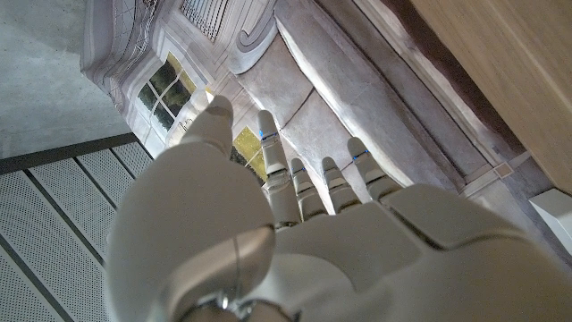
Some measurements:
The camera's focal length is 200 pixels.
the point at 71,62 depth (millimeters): 894
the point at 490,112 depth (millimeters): 403
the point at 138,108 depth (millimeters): 715
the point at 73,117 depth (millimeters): 1115
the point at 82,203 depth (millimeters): 1105
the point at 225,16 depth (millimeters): 540
